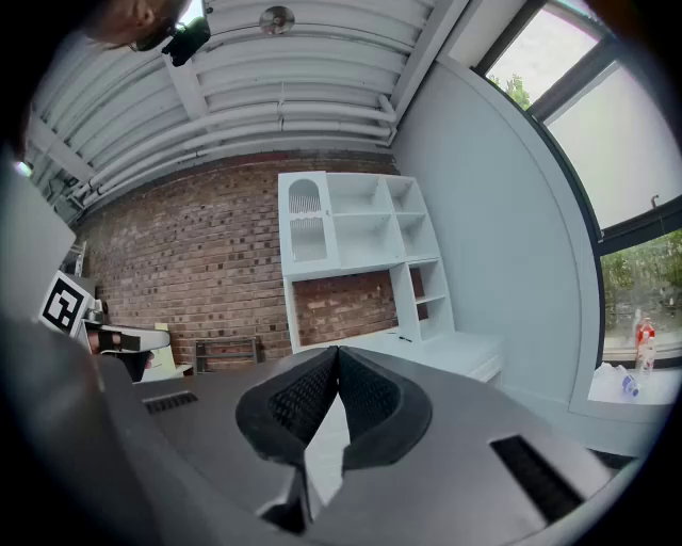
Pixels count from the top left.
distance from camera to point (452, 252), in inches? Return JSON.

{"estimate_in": 37.1}

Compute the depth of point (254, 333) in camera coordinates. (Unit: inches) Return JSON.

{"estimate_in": 38.4}

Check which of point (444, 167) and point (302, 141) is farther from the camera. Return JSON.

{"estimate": "point (302, 141)"}

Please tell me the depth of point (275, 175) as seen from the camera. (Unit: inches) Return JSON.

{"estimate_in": 49.0}

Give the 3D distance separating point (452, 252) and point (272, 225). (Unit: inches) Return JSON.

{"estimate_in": 51.4}

